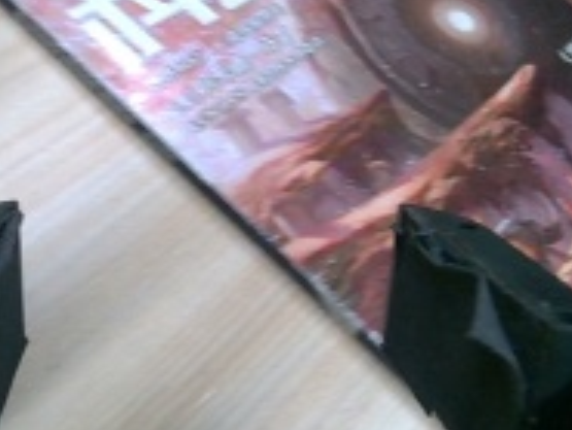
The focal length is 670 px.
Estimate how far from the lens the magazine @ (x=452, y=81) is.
About 239 mm
